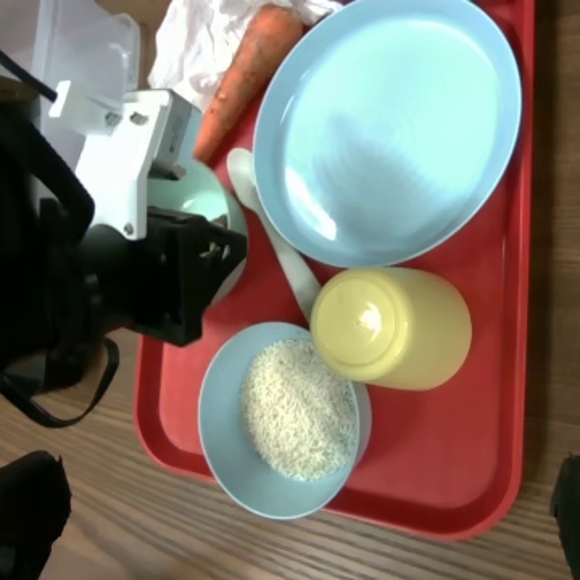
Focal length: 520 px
How much more must the gripper move forward for its fingers to be level with the red tray at 506,405? Round it.

The red tray at 506,405 is 17 cm ahead.

Looking at this frame, should the TCP go left to align with the red tray at 506,405?

no

